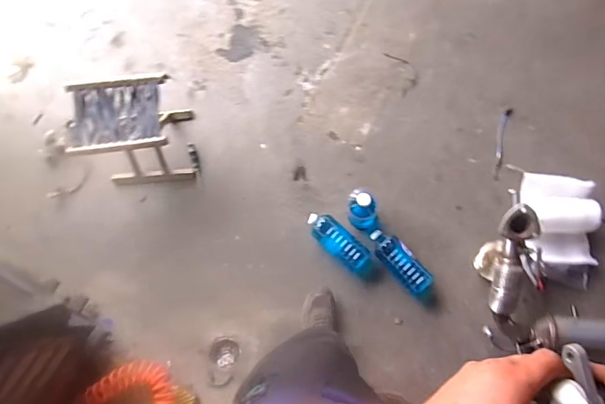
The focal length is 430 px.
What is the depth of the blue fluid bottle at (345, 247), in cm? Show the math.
Edges: (308, 216), (374, 273)
True size ≈ 28.8 cm
Apparent size = √((374 − 308)² + (273 − 216)²) = 87 px
Distance = focal length × true size / apparent size = 430 × 28.8 / 87 = 142.3 cm
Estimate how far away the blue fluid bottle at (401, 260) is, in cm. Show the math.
Edges: (373, 231), (431, 296)
True size ≈ 28.4 cm
Apparent size = √((431 − 373)² + (296 − 231)²) = 87 px
Distance = focal length × true size / apparent size = 430 × 28.4 / 87 = 140.4 cm
